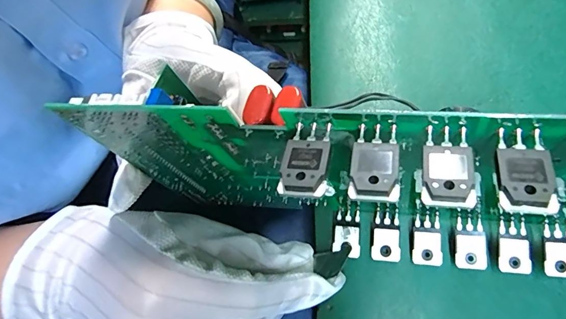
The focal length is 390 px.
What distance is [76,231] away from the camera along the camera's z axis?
0.225 metres

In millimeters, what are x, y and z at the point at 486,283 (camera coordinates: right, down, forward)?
(115, 70, 214)

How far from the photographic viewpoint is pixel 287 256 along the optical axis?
0.748 ft

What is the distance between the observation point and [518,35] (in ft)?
0.897

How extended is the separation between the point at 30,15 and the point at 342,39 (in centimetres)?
19.6

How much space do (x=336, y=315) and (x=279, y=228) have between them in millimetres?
71

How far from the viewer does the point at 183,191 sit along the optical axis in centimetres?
24.6

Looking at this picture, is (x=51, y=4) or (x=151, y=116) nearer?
(x=151, y=116)

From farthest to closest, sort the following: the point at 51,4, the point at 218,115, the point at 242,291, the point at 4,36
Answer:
the point at 51,4
the point at 4,36
the point at 242,291
the point at 218,115

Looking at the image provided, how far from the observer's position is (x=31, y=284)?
225 mm

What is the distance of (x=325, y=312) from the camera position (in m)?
0.229

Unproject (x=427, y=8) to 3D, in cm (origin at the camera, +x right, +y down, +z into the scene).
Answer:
(11.9, -12.3, 29.9)

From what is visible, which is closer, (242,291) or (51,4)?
(242,291)

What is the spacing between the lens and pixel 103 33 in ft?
0.883

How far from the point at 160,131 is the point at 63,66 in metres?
0.134

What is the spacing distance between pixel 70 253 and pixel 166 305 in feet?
0.212

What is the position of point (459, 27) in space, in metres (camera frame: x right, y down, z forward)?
(0.141, -0.104, 0.287)

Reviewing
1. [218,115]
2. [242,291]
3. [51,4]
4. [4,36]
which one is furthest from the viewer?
[51,4]

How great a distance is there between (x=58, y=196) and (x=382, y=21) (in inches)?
10.21

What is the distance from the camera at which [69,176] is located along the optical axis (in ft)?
0.945

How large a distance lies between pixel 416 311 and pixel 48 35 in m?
0.264

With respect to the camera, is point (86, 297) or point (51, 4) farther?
point (51, 4)

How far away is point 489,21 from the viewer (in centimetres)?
28.2
